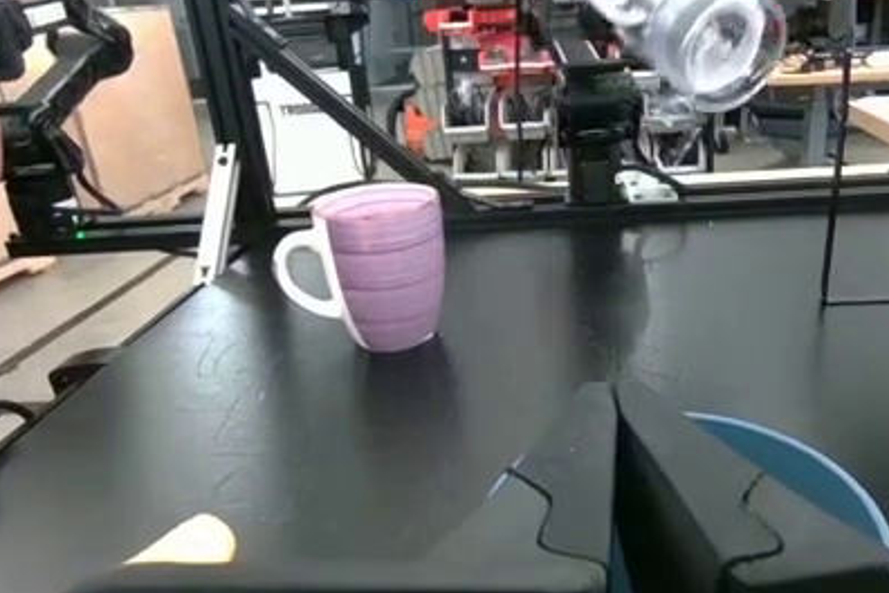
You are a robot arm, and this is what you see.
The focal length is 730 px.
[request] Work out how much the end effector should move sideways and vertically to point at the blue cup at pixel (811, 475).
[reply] Right: 0.052 m, down: 0.043 m.
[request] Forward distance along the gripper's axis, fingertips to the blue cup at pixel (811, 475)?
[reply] 0.044 m.
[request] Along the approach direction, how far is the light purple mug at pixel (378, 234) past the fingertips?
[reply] 0.364 m.
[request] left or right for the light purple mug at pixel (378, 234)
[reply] Left.
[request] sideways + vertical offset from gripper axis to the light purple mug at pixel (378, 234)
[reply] Left: 0.117 m, down: 0.081 m.
